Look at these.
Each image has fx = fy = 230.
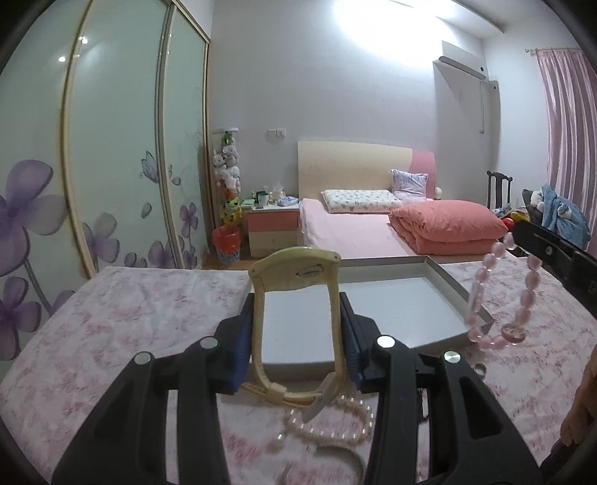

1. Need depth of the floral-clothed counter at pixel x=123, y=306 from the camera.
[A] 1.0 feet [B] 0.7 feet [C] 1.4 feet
A
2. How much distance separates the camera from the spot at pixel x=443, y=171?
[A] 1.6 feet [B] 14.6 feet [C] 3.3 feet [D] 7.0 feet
D
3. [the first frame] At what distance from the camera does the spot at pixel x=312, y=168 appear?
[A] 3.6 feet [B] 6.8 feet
B
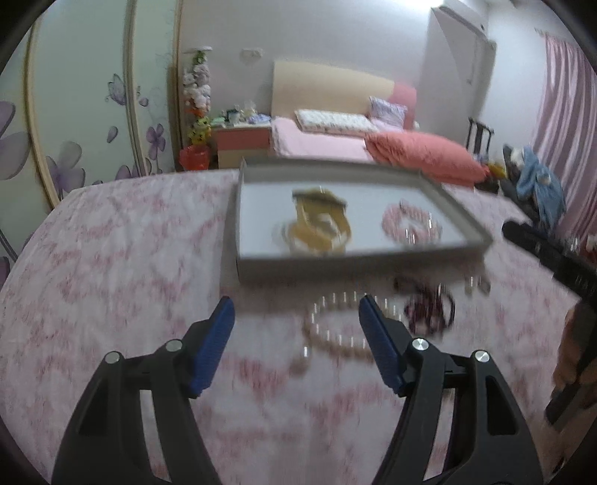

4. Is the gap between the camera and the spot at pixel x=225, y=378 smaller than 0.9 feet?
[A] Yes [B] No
A
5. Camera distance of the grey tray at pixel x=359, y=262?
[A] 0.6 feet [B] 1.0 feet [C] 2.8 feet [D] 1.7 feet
A
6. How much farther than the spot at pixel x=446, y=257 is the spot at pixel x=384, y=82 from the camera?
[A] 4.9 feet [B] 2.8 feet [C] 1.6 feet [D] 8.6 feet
A
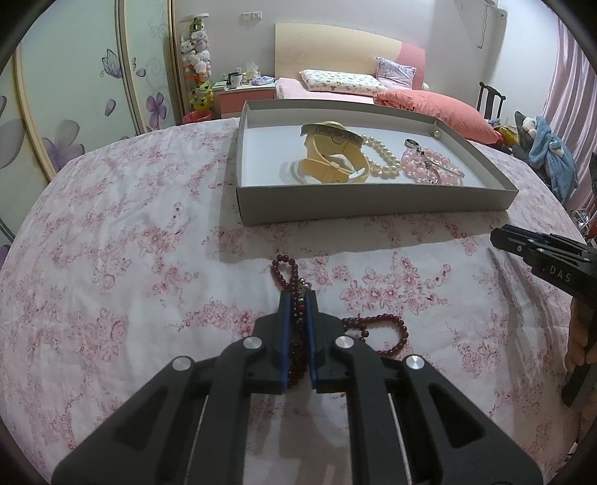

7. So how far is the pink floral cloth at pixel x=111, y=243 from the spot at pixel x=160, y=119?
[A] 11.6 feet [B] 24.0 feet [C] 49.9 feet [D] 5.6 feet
D
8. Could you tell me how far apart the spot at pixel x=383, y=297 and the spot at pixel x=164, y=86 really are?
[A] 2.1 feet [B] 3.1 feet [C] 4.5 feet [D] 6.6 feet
D
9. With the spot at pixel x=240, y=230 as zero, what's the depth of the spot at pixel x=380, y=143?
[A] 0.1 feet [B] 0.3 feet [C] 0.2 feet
B
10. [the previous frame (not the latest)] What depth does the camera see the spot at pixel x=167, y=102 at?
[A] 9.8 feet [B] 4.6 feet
B
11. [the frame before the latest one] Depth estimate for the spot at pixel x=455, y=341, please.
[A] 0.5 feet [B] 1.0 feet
A
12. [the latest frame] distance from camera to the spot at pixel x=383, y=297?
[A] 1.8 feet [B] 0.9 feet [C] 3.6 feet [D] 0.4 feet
D
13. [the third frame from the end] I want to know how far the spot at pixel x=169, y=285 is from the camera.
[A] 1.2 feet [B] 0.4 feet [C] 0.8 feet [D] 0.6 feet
A
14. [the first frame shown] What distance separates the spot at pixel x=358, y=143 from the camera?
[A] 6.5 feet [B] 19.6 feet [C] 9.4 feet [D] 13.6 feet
A
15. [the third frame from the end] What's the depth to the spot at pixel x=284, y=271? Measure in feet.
0.4 feet
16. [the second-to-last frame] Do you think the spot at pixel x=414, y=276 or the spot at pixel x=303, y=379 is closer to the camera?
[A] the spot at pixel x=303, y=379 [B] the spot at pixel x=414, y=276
A
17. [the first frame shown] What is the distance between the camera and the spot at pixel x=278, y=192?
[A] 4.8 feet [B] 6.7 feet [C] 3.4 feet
B
